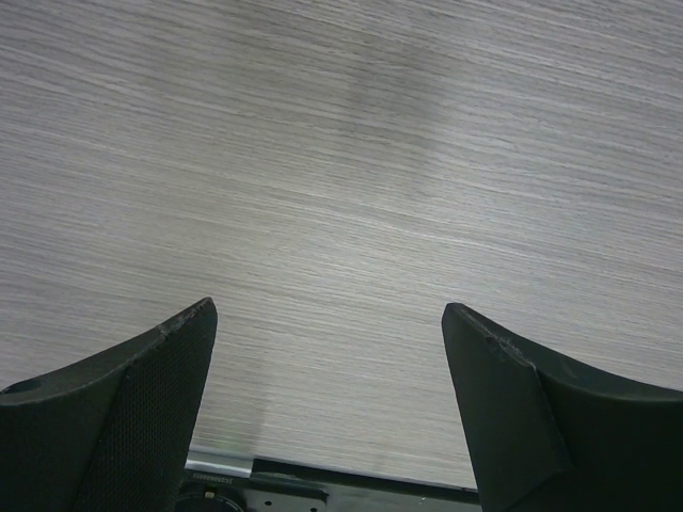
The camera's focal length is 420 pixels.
Give the 3D distance separating the spot at column 224, row 148 and the spot at column 270, row 446. Measure in cm. Number only.
24.1
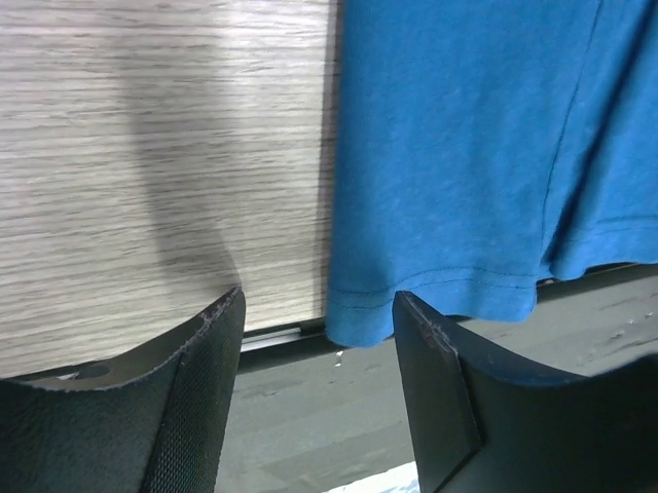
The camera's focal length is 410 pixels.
Give the 3D distance separating the spot at column 483, row 370 and the spot at column 308, row 303. Measure in cm. Number only.
9.6
